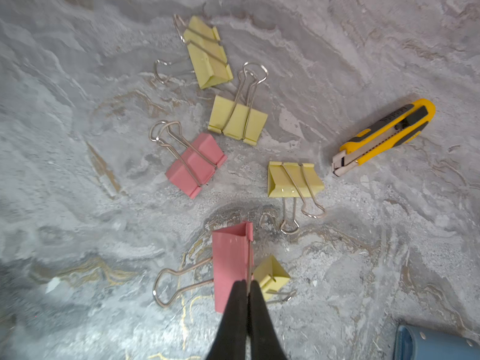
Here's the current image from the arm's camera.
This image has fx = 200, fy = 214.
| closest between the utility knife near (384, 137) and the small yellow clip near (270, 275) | The small yellow clip. |
